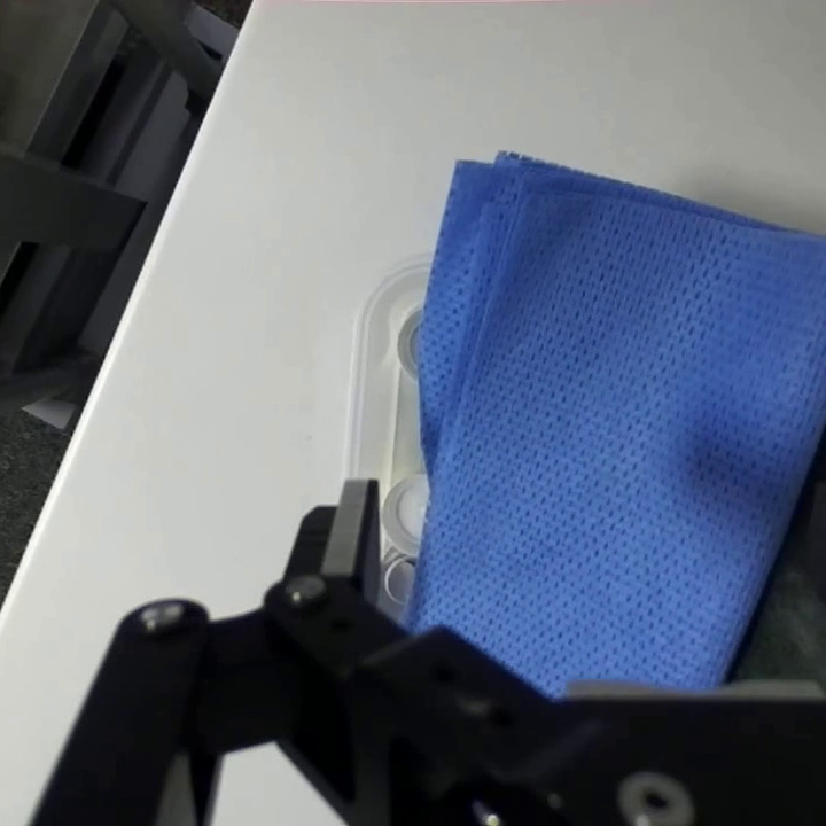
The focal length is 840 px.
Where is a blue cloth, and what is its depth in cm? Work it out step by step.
Pixel: (643, 319)
Edge pixels: (421, 396), (798, 491)
Apparent size = √((798 − 421)² + (491 − 396)²) = 389 px
Actual size ≈ 11.9 cm
Depth = focal length × actual size / apparent size = 840 × 11.9 / 389 = 25.7 cm
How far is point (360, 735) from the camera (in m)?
0.099
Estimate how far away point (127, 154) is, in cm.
101.5
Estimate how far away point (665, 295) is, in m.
0.243
